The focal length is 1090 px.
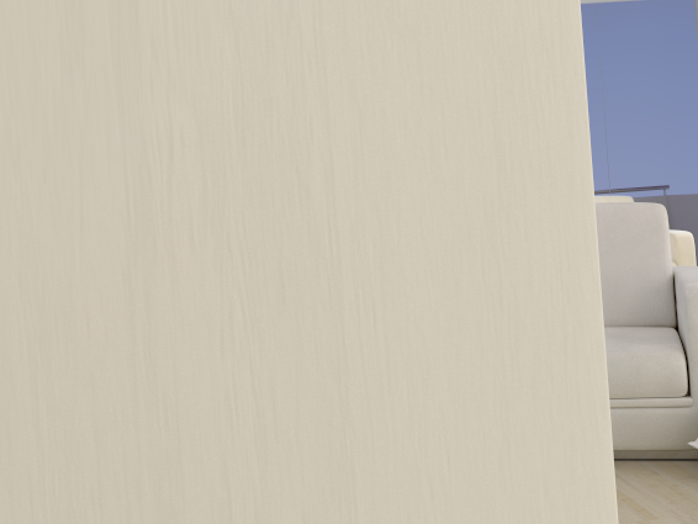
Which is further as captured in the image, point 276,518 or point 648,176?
point 648,176

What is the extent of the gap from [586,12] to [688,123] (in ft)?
4.93

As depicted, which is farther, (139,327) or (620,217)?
(620,217)

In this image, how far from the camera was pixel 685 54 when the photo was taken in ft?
36.0

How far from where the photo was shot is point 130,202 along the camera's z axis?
65cm

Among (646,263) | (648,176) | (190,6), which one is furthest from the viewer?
(648,176)

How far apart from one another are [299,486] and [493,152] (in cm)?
24

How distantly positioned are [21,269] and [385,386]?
23cm

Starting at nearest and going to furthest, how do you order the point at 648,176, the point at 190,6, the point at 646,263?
the point at 190,6, the point at 646,263, the point at 648,176

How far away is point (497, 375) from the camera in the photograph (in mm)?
680

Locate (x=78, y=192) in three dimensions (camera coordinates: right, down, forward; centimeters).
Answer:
(-16, -4, 65)

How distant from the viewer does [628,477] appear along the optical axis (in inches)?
140

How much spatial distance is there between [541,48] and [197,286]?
26 cm

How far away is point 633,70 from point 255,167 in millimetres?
10830

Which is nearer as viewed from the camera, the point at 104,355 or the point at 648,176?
the point at 104,355

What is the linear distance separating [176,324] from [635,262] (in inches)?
150

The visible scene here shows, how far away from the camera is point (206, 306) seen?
26.0 inches

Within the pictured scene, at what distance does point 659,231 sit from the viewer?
429 cm

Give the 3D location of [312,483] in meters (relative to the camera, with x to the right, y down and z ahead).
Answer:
(-0.02, 0.13, 0.67)

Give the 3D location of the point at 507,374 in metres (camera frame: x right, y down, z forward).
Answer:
(0.10, 0.07, 0.68)

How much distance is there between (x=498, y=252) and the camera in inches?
26.6

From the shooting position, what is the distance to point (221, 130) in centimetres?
66

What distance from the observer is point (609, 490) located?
2.26 feet
